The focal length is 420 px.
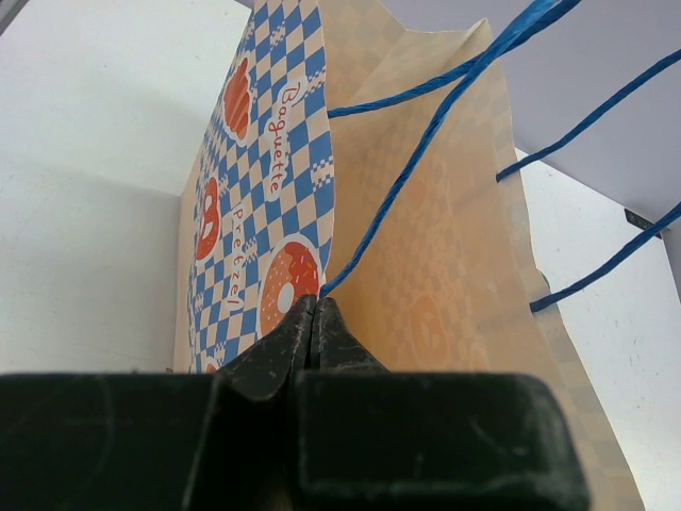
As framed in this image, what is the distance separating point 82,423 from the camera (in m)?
0.031

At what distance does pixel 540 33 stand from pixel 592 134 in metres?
0.227

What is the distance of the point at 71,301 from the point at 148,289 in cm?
6.1

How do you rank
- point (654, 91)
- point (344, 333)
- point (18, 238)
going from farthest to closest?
1. point (654, 91)
2. point (18, 238)
3. point (344, 333)

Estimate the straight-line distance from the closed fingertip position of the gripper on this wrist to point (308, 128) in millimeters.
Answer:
77

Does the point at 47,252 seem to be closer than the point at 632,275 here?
Yes

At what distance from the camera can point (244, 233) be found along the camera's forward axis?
0.219m

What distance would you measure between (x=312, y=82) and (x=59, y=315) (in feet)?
0.989

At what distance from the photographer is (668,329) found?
2.400ft

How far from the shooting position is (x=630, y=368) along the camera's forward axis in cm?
64.5

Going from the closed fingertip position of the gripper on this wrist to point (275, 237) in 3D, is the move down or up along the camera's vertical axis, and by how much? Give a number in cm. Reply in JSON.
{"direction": "up", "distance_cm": 2.7}

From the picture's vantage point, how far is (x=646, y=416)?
0.619 metres

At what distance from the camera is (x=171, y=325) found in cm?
38.0

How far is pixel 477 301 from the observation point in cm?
23.4

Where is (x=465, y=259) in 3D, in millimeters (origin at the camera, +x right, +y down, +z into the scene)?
(77, 0, 243)

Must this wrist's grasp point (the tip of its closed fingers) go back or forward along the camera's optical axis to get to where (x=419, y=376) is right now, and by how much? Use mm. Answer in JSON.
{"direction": "back", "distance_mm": 116}

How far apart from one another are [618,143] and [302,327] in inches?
31.32

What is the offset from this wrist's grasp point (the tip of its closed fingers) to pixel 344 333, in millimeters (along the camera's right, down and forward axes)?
(8, 2, -44)

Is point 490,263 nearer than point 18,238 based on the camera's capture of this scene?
Yes

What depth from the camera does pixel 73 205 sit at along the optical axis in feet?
1.251

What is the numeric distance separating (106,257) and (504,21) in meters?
0.561

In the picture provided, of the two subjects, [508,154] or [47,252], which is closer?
[508,154]

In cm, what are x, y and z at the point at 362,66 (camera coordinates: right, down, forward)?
(1.8, -12.0, 25.8)

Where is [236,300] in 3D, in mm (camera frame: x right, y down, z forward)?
(-50, 22, 220)

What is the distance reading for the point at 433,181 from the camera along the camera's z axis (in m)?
0.275

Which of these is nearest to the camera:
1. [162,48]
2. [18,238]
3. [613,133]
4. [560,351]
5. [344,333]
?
[344,333]

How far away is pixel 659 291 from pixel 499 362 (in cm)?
75.2
